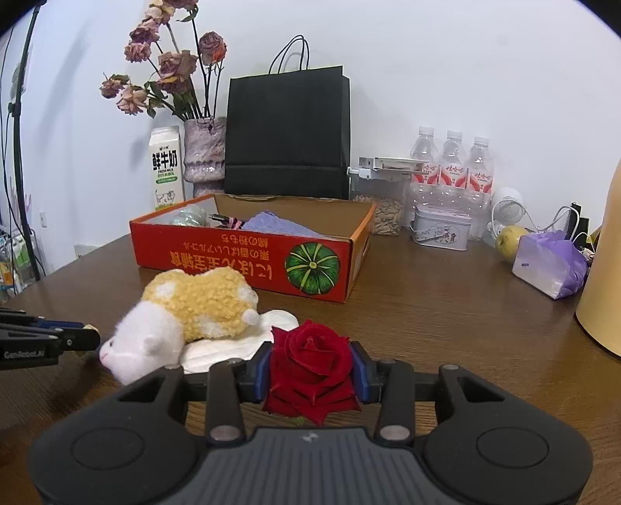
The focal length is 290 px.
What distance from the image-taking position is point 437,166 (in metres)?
0.514

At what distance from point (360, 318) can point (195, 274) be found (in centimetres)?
21.6

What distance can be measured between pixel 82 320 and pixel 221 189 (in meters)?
0.437

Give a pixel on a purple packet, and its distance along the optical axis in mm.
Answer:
(549, 264), 316 mm

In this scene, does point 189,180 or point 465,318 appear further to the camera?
point 189,180

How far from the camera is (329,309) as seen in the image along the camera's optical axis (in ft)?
0.975

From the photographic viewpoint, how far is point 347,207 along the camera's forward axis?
1.576ft

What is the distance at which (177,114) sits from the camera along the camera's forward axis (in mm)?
527

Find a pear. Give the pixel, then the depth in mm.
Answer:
(509, 241), 408 mm

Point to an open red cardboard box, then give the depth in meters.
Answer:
[241, 255], 0.317 meters

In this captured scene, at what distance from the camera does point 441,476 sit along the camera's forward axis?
4.0cm

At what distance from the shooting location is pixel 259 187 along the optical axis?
567 mm

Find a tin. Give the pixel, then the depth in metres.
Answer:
(441,233), 0.478 metres

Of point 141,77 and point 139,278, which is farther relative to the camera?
point 141,77

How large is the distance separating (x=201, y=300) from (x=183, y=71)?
0.506m

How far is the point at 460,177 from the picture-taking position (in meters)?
0.501

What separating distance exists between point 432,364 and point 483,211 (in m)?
0.455

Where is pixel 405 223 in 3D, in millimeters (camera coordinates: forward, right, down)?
(574, 195, -117)

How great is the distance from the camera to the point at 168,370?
8.5 cm

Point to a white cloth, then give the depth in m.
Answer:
(233, 342), 0.222 m

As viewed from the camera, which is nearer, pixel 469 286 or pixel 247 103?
pixel 469 286

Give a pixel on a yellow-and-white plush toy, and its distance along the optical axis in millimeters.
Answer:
(186, 311), 205 millimeters

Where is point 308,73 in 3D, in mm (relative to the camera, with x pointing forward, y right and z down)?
(444, -6, -391)
